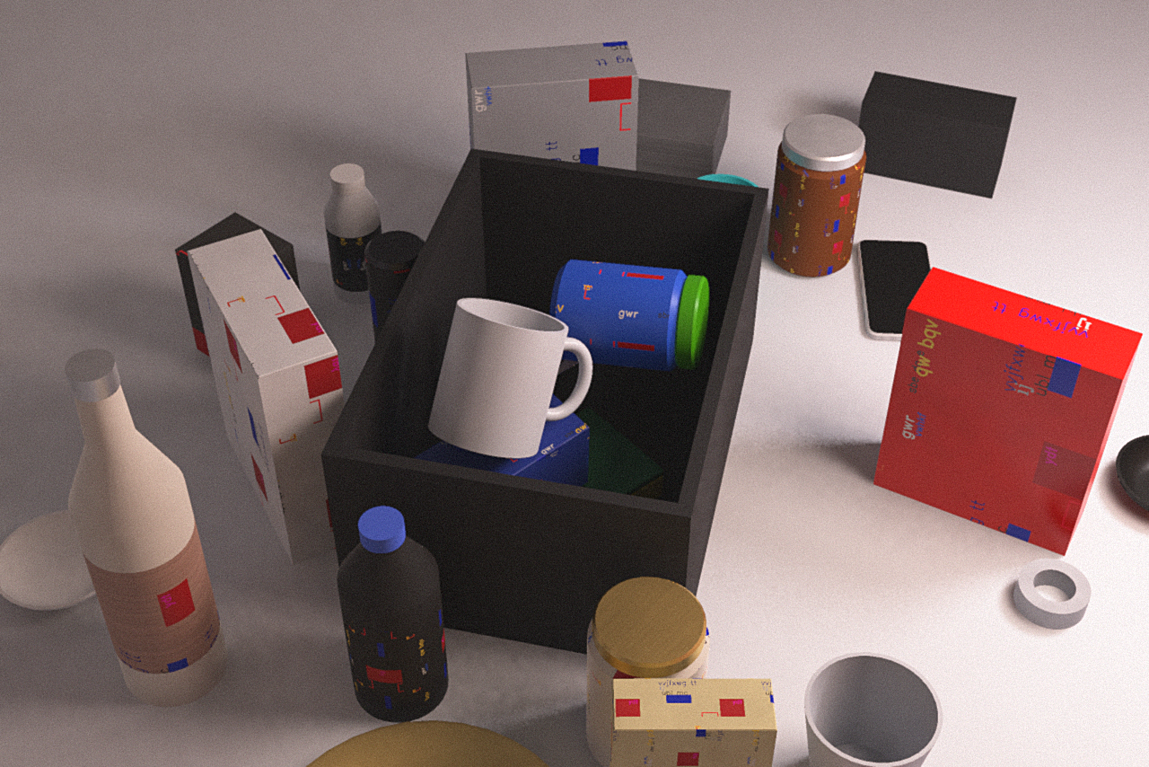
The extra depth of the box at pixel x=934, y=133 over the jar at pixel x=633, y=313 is 0.39 metres.
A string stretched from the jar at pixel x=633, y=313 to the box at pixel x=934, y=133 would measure 0.54 metres.
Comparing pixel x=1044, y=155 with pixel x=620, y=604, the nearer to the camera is pixel x=620, y=604.
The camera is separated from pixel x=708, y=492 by 1.16 metres.
